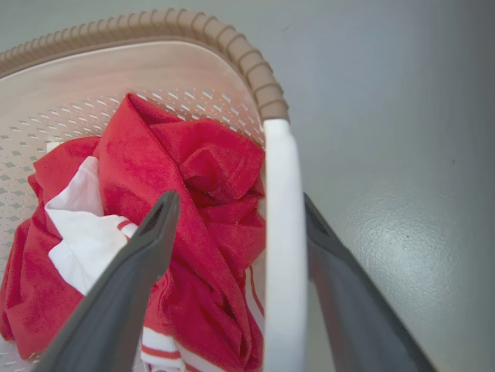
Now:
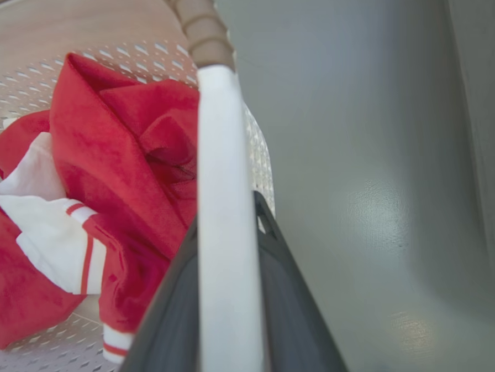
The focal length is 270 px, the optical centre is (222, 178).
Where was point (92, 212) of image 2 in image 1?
[135, 228]
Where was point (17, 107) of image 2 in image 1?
[62, 133]
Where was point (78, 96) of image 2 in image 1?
[131, 128]
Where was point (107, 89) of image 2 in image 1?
[156, 124]
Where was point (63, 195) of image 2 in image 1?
[104, 212]
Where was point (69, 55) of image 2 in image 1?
[128, 95]
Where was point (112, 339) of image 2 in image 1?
[154, 342]
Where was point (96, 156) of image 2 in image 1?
[142, 180]
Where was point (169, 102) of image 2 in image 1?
[207, 137]
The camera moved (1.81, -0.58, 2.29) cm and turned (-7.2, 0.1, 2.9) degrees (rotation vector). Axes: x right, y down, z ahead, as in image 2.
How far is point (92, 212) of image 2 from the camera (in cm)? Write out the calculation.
In image 1: (135, 228)
Lens distortion: small
With the camera's turn undone = (135, 228) rotated by (7.2, -0.1, -2.9) degrees = (138, 198)
Disparity in x = 138 - 92 = 46 px
Pixels from centre = 138 - 222 = -84 px
Depth = (focal length · move right - pixels from centre · move ahead) / disparity = (270 · 1.81 - (-84) · 2.29) / 46 = (488.7 - (-192.36)) / 46 = 681.06 / 46 = 14.8 cm
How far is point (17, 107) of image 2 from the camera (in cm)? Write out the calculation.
In image 1: (62, 133)
Lens distortion: too large to triangulate
Depth by eye ≈ 20.9 cm
